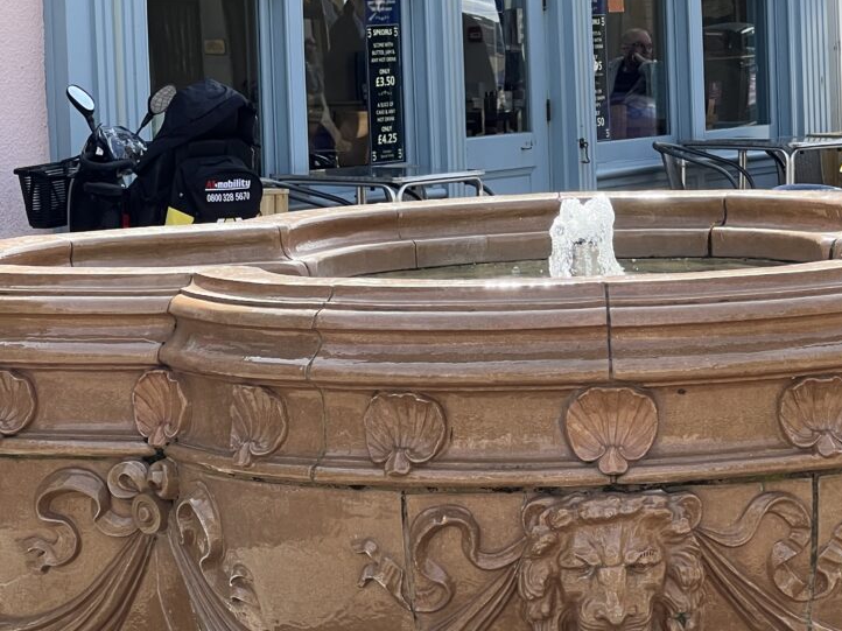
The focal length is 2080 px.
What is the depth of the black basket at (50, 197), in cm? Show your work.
Opposite edges: (47, 162), (47, 229)
Actual span ≈ 27.6 cm
Span in pixels = 229 - 162 = 67 px
Depth = focal length × actual span / span in pixels = 2080 × 27.6 / 67 = 856.8 cm
